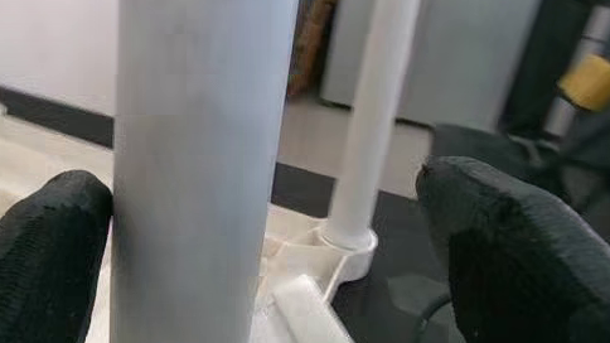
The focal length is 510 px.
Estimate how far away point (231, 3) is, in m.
0.075
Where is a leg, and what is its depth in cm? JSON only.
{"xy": [201, 121], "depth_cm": 7.9}
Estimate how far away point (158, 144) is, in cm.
8.2
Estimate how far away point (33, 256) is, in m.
0.067
